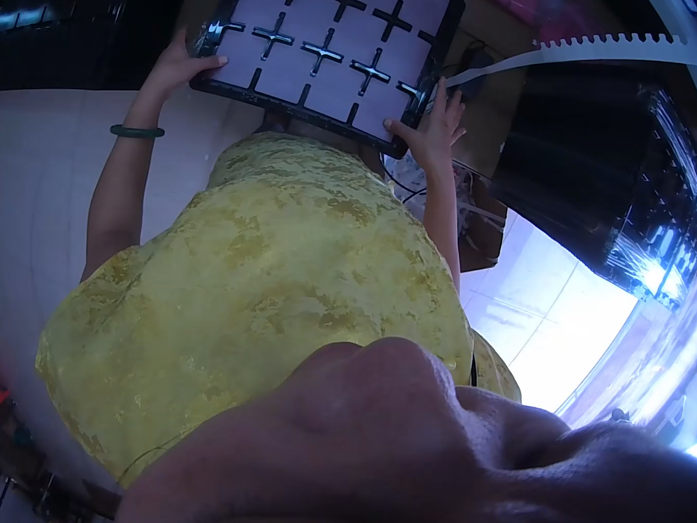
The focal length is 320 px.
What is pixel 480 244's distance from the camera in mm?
1182

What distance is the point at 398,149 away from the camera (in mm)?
494

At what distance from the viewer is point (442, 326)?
0.826ft

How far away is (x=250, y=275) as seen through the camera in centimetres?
21.4

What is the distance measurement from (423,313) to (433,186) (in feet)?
0.836

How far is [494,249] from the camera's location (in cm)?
111.0

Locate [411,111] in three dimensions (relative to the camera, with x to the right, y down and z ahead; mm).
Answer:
(110, -244, 474)

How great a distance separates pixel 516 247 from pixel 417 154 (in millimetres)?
1460

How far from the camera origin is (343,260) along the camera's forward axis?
0.823 feet

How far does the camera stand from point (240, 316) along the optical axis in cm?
19.5

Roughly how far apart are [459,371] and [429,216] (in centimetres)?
28.5

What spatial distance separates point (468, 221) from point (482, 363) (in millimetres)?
1116

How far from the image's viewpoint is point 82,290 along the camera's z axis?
0.179 m

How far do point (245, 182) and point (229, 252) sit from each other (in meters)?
0.079

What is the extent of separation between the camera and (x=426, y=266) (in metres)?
0.279

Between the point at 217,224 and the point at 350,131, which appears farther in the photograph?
the point at 350,131

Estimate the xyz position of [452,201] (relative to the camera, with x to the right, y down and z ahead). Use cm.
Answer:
(15.7, -8.9, 45.1)

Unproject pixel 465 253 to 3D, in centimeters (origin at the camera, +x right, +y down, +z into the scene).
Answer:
(47.6, -3.4, 123.2)

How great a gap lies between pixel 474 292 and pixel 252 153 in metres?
1.547
